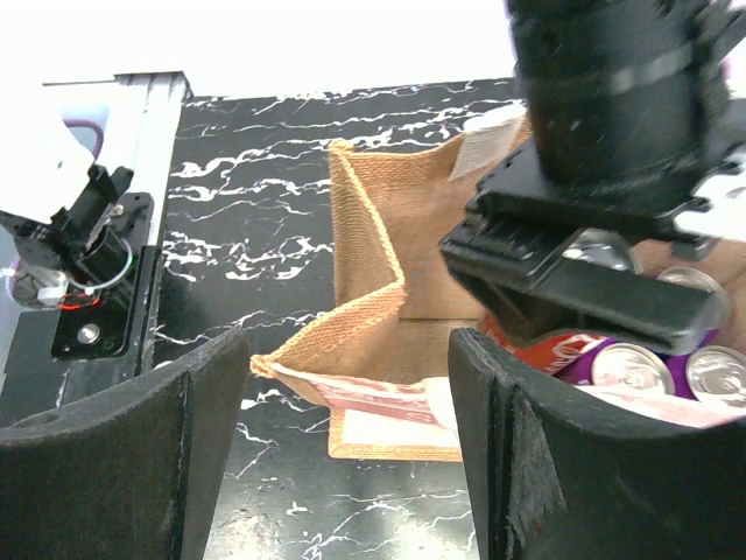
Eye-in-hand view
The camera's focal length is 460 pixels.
From the end effector fingertips to the red can at (555, 352) it is 15 cm.
For alignment with the bag at (398, 280), the direction of travel is right.
Looking down the gripper's axis, the fingertips are behind the bag at (398, 280) by 5 cm.
